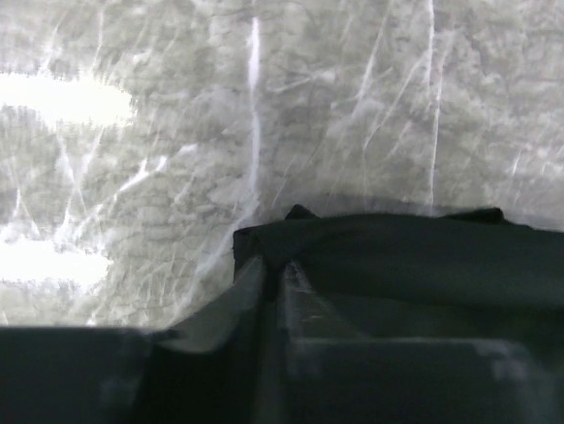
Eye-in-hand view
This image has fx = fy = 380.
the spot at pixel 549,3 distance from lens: 0.222 meters.
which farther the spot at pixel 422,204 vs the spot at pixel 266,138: The spot at pixel 422,204.
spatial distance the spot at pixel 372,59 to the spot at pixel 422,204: 0.089 meters.
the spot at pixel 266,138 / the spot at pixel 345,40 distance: 0.064 meters.
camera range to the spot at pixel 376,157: 0.214 meters.
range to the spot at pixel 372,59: 0.200 meters.
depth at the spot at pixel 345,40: 0.194 meters.
